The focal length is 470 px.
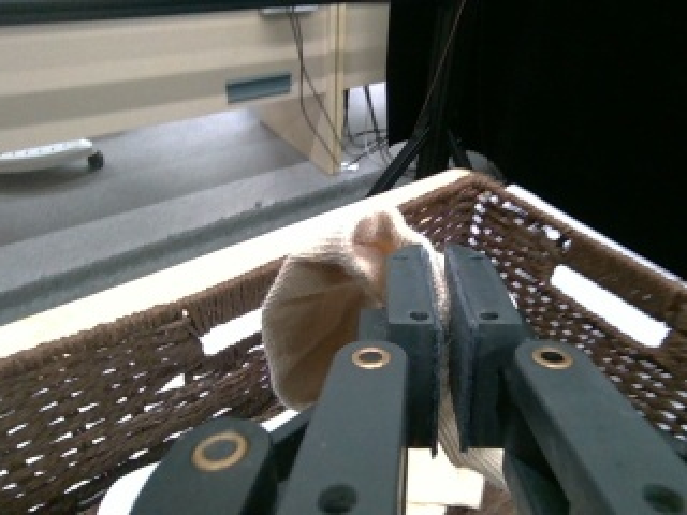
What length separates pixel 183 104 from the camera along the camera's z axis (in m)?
1.403

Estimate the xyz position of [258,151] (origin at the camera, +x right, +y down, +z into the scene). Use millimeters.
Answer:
(-346, -440, 1968)

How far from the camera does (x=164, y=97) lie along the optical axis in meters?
1.364

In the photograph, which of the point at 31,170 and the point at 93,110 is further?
the point at 31,170

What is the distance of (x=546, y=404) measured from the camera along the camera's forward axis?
0.192ft

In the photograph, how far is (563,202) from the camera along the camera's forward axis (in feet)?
4.609

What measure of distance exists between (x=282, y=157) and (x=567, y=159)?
109.8 cm

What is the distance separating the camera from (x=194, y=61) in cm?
135.1

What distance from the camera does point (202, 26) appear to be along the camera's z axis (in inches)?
51.62

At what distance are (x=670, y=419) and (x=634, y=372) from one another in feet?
0.116

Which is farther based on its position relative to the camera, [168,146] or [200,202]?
[168,146]

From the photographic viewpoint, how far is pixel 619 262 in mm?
280

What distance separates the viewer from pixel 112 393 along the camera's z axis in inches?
9.95

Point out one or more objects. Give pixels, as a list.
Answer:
- lifted sock [323,307]

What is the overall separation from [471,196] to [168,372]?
242 mm

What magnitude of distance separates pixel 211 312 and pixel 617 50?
1284mm

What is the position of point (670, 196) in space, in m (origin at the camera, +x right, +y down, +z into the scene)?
(0.827, -0.155, 1.099)

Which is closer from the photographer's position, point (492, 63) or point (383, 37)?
point (492, 63)
